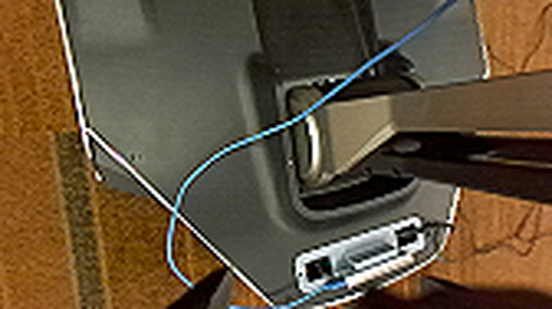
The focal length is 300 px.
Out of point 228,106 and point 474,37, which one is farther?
point 474,37

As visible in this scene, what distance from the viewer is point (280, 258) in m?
0.39

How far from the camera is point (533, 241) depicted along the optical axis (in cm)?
111.0

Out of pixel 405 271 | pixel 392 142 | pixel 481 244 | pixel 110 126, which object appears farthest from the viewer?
pixel 481 244

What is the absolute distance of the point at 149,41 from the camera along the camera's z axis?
14.08 inches

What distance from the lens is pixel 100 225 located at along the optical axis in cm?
61.5

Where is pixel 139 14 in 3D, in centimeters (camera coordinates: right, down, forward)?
(-16.2, -16.7, 35.5)

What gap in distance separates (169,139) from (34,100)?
0.40 m

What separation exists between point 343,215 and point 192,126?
0.748ft

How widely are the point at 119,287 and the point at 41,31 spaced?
533mm

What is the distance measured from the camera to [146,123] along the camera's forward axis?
0.35 meters

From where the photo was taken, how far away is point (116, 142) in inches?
13.63

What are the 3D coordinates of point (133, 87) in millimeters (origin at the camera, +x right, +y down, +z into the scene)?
(-168, -80, 352)

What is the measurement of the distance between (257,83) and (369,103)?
170 millimetres

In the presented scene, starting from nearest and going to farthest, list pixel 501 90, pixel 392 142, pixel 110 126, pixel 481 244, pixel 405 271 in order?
pixel 501 90, pixel 392 142, pixel 110 126, pixel 405 271, pixel 481 244

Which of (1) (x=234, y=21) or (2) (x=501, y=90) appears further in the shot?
(1) (x=234, y=21)

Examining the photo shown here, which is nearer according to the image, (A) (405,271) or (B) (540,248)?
(A) (405,271)

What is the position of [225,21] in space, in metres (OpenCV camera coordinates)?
(-0.065, -0.171, 0.381)

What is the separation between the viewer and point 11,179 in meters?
0.56

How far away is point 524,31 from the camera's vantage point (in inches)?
38.56

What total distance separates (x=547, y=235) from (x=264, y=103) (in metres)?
1.34

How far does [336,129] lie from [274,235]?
0.17 meters

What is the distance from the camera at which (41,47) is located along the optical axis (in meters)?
0.56
